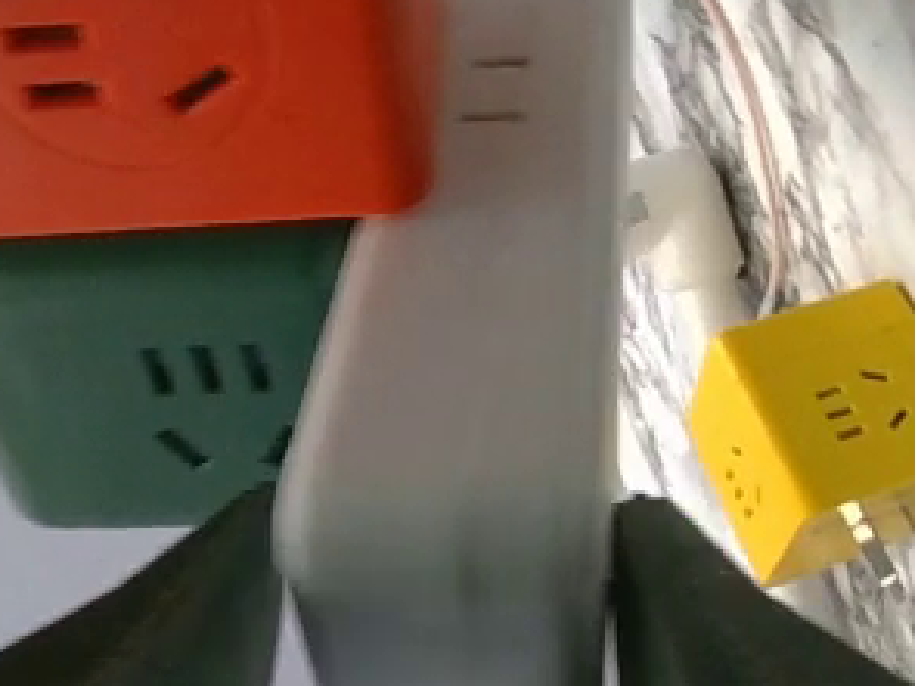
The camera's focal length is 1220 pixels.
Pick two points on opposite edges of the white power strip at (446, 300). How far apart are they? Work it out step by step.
True size: about 3.0 cm
Edges: (338, 295), (619, 310)
Size in the image = sqrt((619 - 338)^2 + (310 - 295)^2) = 281 px
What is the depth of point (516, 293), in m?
0.131
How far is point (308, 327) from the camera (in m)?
0.145
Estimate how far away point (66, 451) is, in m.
0.162
